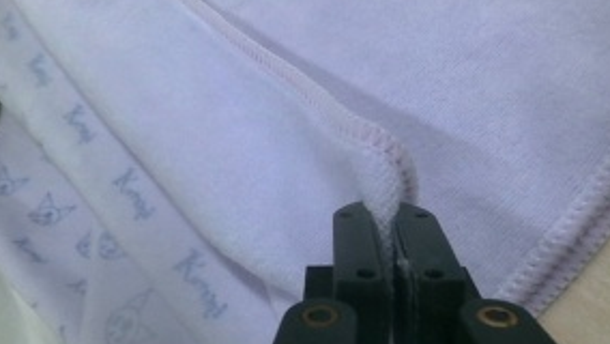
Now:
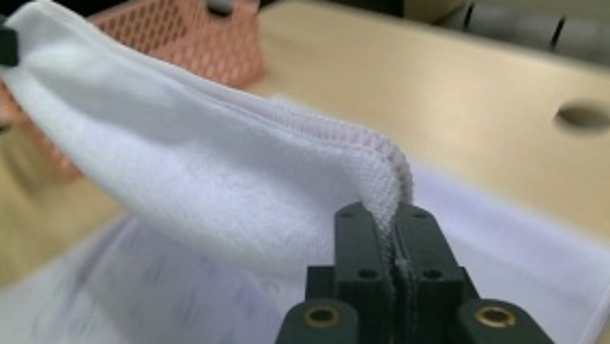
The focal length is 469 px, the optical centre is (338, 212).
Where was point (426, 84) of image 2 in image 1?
out of view
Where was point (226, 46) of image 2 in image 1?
out of view
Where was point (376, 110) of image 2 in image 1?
out of view
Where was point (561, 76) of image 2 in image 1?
out of view
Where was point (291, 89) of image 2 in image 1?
out of view
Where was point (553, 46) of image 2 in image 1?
out of view
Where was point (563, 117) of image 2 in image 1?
out of view
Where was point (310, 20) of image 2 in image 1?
out of view
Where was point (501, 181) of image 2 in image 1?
out of view
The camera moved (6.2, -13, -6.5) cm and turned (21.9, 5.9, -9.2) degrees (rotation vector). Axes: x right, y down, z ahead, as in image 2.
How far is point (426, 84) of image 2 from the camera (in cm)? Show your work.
Match in image 1: out of view, so can't triangulate
Depth ≈ 50.5 cm
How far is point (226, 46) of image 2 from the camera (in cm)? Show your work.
Match in image 1: out of view, so can't triangulate
Depth ≈ 53.1 cm
